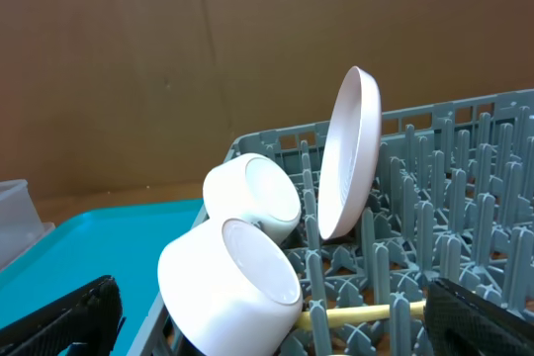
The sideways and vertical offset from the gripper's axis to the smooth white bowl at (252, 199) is 2.1 centimeters to the left and 8.2 centimeters down.
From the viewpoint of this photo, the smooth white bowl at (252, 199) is 32.0 centimeters away.
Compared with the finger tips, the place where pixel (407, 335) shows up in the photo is lower.
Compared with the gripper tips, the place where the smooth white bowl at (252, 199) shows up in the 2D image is higher.
